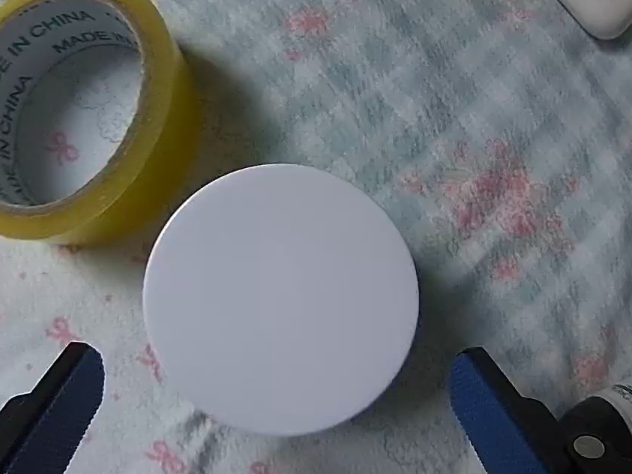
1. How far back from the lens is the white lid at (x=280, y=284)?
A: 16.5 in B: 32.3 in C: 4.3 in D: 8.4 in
C
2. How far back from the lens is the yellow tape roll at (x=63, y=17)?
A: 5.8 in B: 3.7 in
A
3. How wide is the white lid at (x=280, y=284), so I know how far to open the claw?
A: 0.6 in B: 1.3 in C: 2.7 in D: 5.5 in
C
